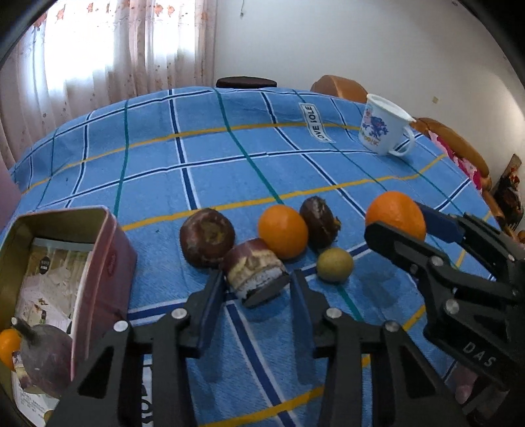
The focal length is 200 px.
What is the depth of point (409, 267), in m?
0.07
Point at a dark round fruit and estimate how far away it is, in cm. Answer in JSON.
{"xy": [206, 241], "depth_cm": 12.2}
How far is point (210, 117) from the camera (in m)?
0.27
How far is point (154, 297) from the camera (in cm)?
11.5
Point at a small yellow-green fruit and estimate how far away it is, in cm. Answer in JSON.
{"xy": [334, 264], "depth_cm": 12.5}
